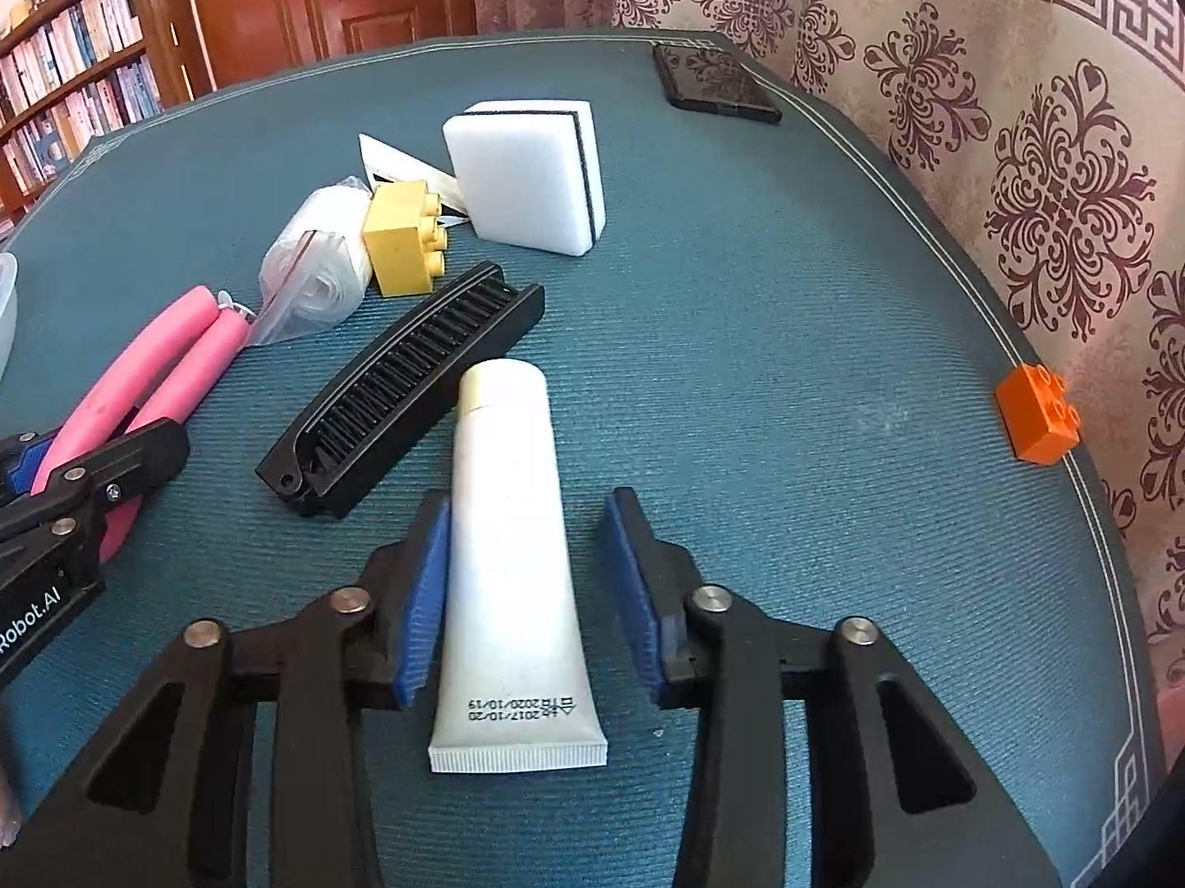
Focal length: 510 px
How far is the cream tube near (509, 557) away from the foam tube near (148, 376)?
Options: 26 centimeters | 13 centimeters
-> 13 centimeters
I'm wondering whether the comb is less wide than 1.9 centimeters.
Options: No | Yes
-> No
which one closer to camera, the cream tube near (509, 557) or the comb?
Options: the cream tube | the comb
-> the cream tube
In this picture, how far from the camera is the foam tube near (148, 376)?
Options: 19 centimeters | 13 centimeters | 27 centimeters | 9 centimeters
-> 13 centimeters
